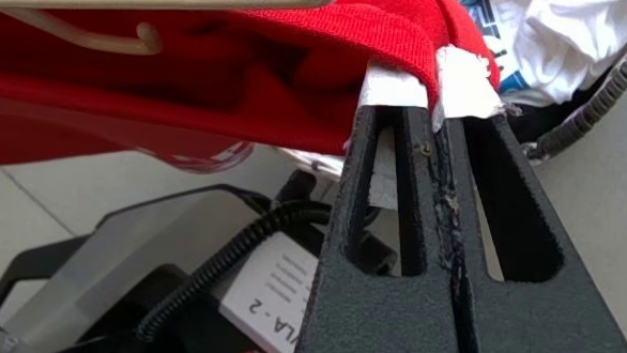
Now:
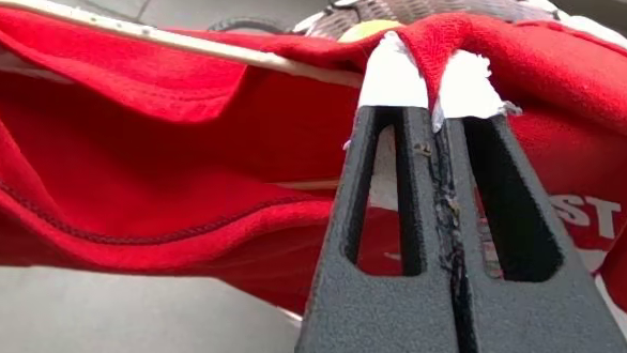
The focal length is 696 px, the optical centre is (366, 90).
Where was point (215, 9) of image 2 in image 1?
out of view
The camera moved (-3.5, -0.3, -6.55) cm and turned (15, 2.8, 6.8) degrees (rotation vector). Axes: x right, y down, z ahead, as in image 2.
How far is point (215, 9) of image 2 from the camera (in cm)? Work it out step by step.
Match in image 1: out of view, so can't triangulate
Depth by eye ≈ 117.6 cm
